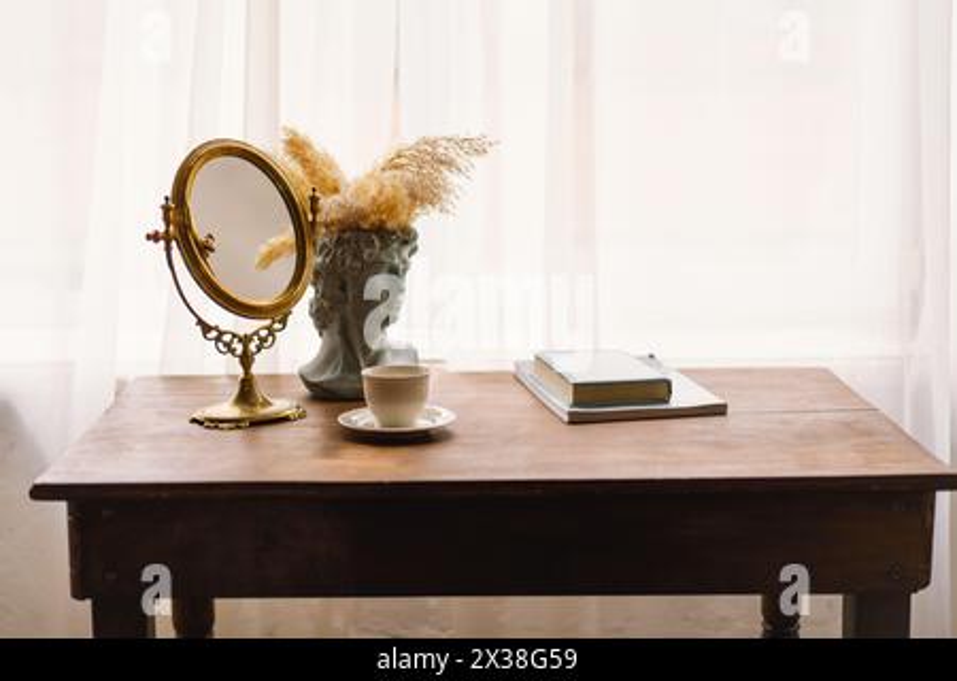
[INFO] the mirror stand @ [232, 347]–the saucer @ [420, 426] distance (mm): 287
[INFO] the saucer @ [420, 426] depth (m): 2.304
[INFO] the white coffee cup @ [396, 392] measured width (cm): 7.6
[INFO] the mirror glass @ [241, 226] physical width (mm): 121
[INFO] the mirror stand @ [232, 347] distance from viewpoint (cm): 241.4
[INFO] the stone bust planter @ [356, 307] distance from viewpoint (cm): 247.5
